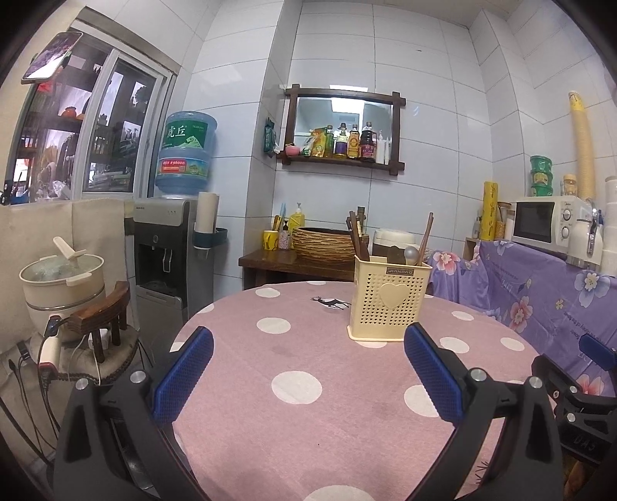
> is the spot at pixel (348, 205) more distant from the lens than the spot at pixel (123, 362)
yes
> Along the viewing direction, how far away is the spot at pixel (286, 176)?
The camera is 4.6 feet from the spot at pixel (286, 176).
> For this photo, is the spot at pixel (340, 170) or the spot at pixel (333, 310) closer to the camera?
The nearer one is the spot at pixel (333, 310).
